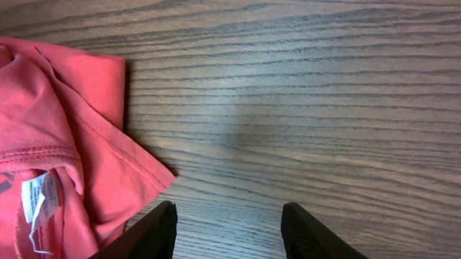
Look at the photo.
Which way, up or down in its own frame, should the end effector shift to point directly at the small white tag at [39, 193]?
down

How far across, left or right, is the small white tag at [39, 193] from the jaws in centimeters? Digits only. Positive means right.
-13.3

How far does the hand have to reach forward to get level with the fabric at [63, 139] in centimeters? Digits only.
7.1

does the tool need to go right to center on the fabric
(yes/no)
no

